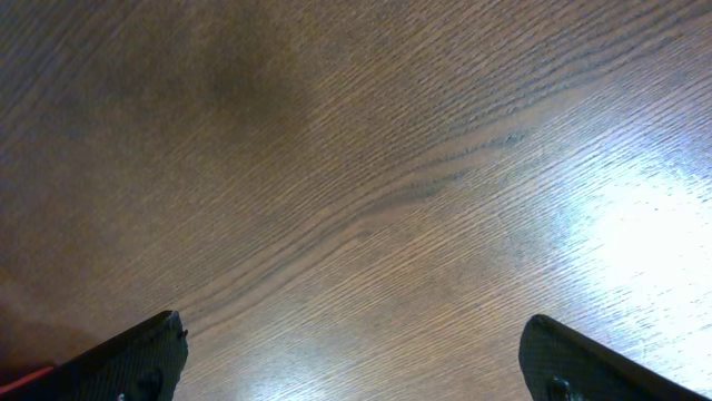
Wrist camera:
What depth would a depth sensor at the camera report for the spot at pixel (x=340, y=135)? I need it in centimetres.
about 19.3 cm

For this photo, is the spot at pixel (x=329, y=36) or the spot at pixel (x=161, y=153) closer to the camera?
the spot at pixel (x=329, y=36)

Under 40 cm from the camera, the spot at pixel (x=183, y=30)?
yes

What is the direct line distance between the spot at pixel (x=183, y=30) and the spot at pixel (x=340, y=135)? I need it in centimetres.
about 9.9 cm

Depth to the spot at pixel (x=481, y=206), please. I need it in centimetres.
about 19.5 cm

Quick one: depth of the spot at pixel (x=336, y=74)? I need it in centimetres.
about 18.4 cm

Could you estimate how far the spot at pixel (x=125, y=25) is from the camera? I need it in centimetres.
about 19.1 cm

